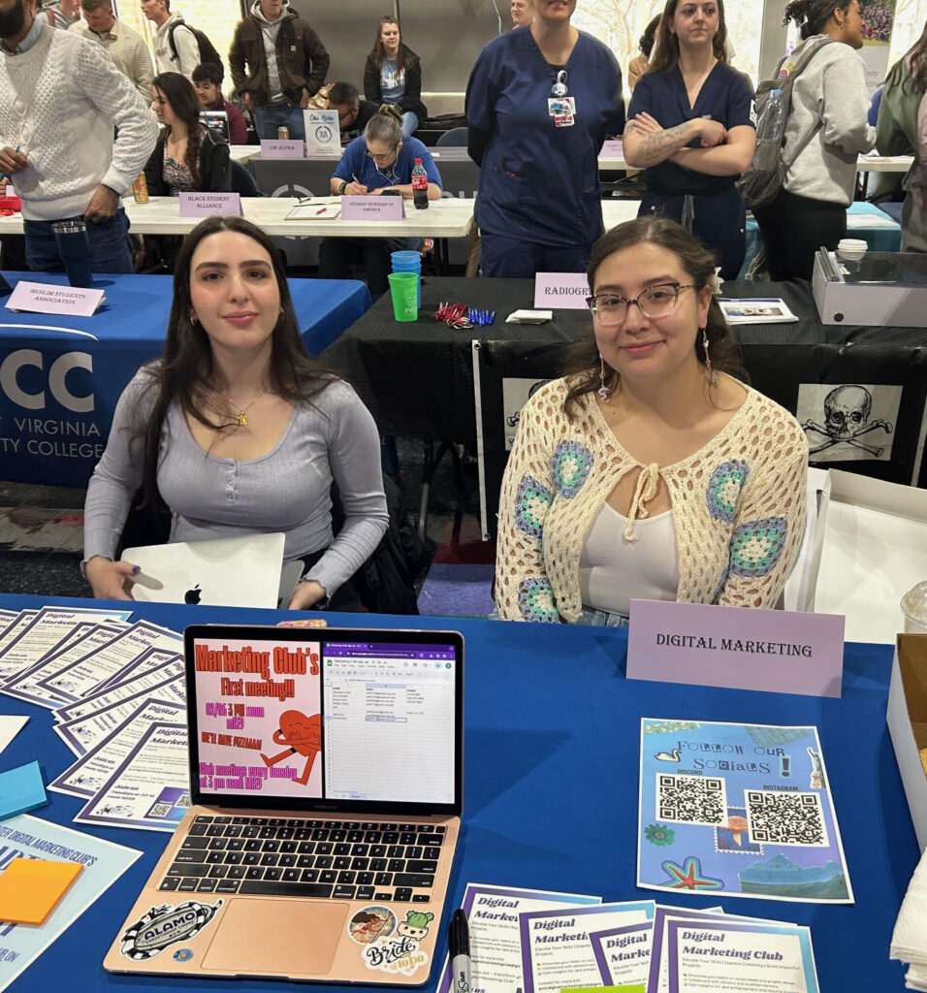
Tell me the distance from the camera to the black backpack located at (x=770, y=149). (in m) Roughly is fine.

about 3.5m

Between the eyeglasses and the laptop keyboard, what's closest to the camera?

the laptop keyboard

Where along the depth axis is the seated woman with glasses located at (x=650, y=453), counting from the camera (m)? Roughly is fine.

about 1.9m

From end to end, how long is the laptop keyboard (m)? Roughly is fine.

about 0.3m

